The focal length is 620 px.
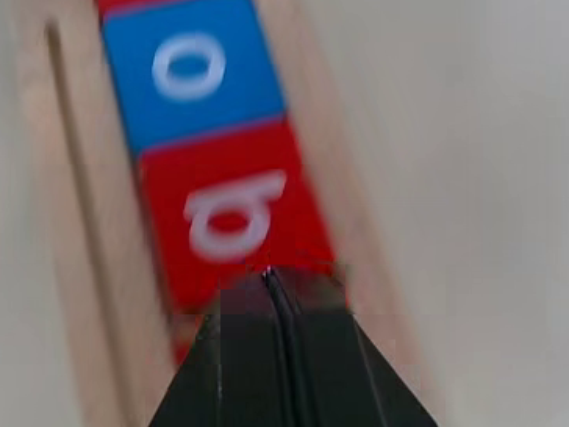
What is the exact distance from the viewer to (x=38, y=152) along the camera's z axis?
12.4 centimetres

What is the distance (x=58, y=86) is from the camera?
0.424ft

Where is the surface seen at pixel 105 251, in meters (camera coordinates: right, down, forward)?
(-0.034, 0.007, 0.117)

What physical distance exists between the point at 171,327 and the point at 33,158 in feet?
0.156

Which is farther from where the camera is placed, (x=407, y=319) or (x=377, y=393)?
(x=407, y=319)

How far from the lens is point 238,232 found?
0.373 feet

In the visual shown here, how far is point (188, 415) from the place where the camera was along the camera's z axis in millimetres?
64

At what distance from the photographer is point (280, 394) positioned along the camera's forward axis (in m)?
0.065

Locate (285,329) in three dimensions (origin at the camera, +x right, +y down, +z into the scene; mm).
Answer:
(0, 13, 72)

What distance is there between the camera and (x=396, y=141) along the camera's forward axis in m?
0.133

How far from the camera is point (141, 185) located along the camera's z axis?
0.119 metres

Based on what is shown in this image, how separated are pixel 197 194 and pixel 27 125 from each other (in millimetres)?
46

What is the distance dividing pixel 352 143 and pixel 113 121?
0.050 meters

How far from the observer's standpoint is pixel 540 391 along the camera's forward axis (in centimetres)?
12.1

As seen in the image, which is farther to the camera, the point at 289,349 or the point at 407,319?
the point at 407,319

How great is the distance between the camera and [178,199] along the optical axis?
11.6cm

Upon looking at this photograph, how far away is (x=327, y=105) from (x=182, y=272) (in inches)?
1.96

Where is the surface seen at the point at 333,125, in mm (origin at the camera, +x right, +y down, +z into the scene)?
(10, -18, 133)
